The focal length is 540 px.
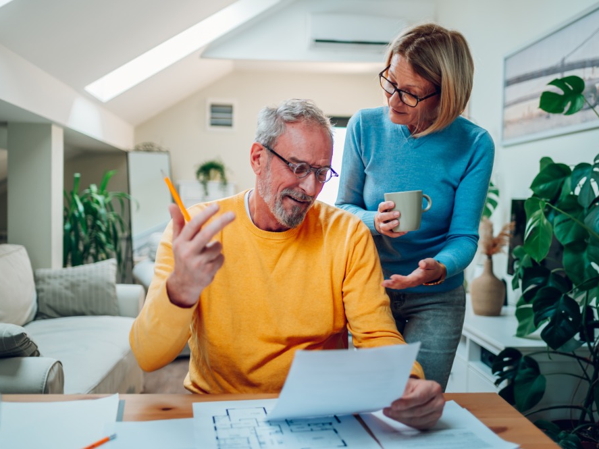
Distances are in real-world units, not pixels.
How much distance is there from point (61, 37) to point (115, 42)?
1.86 ft

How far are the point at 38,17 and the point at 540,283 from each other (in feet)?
8.98

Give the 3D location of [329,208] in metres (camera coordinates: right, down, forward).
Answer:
(0.07, -0.04, 1.33)

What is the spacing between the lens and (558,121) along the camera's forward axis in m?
2.83

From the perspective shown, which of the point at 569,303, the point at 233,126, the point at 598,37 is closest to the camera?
the point at 569,303

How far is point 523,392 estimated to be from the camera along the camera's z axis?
2079 millimetres

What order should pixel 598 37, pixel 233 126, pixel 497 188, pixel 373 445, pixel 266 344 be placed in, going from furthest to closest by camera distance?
pixel 233 126 → pixel 497 188 → pixel 598 37 → pixel 266 344 → pixel 373 445

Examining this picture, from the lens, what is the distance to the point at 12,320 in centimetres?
288

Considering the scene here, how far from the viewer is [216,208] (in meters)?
0.78

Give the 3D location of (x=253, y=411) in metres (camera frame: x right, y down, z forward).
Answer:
(-0.07, 0.29, 0.85)

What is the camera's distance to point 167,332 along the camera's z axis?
94 cm

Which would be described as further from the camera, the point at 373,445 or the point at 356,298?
the point at 356,298

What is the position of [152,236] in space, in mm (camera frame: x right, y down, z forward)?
(-1327, 109, 4920)

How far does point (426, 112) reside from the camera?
4.74 feet

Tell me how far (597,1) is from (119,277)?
441cm

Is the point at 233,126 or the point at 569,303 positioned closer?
the point at 569,303

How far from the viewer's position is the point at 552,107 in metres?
2.08

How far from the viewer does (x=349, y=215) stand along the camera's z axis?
131 cm

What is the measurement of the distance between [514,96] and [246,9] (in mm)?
2776

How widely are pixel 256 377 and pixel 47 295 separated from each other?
2578 millimetres

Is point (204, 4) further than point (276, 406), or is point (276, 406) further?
point (204, 4)

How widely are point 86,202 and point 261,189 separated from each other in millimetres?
3228

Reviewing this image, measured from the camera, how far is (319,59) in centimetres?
552
